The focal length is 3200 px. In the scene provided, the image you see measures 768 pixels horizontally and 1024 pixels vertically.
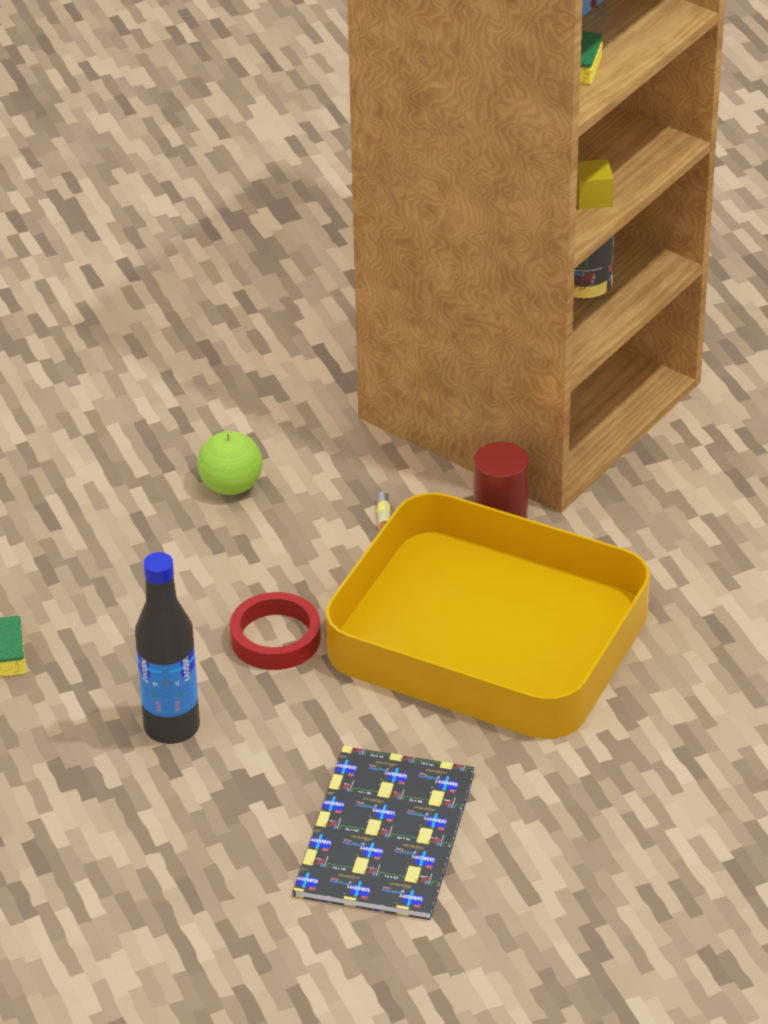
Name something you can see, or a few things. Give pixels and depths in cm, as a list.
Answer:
- cylinder [502, 478]: 353.9 cm
- block [594, 184]: 345.0 cm

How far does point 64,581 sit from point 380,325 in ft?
1.52

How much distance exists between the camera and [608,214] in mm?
3462

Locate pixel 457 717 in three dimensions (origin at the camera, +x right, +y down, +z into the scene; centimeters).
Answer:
(7.8, 21.7, 338.2)

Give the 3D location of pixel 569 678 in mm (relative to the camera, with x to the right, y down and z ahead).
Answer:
(198, 178, 3420)

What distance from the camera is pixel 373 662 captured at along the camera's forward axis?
11.155ft

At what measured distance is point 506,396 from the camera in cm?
357.2

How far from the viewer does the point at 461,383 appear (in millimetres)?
3608

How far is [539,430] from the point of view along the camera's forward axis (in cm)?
356.9

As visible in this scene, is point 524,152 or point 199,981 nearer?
point 199,981

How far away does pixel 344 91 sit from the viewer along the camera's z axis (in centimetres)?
427.3

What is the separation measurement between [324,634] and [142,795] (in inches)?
11.88

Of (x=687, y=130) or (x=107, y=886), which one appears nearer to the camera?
(x=107, y=886)

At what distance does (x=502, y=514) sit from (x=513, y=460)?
0.07m

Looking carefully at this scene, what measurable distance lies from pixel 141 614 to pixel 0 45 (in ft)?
4.44

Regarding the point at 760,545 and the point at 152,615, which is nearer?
the point at 152,615

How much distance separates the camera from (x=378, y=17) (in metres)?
3.37

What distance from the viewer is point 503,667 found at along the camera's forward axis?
3.43 m
